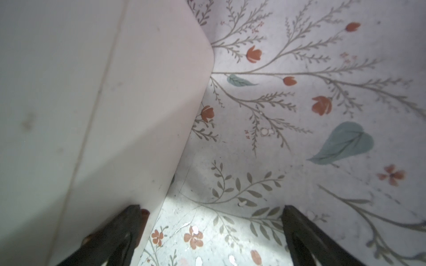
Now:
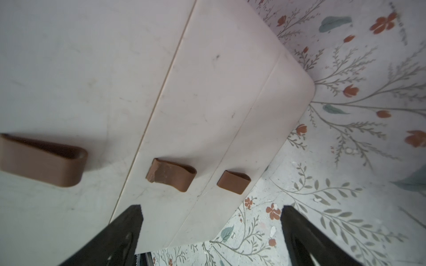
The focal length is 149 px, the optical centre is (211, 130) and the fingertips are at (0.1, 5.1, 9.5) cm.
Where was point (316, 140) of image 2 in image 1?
[227, 125]
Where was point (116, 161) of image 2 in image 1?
out of view
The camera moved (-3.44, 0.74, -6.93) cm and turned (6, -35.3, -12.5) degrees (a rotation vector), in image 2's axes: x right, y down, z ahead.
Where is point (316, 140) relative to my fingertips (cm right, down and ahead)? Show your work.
Match in image 1: (227, 125)
Lens distortion: small
Corrected for the turn = (227, 125) rotated by (-6, 35.3, 12.5) degrees = (341, 159)
Parallax in x = 341 - 316 = 25 px
Pixels from centre = 341 - 211 = 130 px
Depth = (focal length * move right - pixels from centre * move ahead) / parallax = (149 * (-3.44) - 130 * (-6.93)) / 25 = (-512.56 - (-900.9)) / 25 = 388.34 / 25 = 15.5 cm
Right of the camera = (x - centre x) * depth / focal length = (316 - 211) * 15.5 / 149 = 10.9 cm
Down from the camera = (y - centre y) * depth / focal length = (140 - 130) * 15.5 / 149 = 1.0 cm
From the fingertips = (right, down, depth) - fingertips = (10.9, 1.0, 15.5) - (0.1, 5.1, 9.5) = (10.8, -4.1, 6.0) cm
If I closed now, would that point be between the fingertips? no
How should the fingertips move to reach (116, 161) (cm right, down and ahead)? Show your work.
Match in image 1: out of view, so can't triangulate
Depth by eye: about 10.6 cm
Right of the camera = (x - centre x) * depth / focal length = (116 - 211) * 10.6 / 149 = -6.8 cm
Down from the camera = (y - centre y) * depth / focal length = (161 - 130) * 10.6 / 149 = 2.2 cm
From the fingertips = (right, down, depth) - fingertips = (-6.8, 2.2, 10.6) - (0.1, 5.1, 9.5) = (-6.9, -2.9, 1.1) cm
If I closed now, would that point be between the fingertips? no
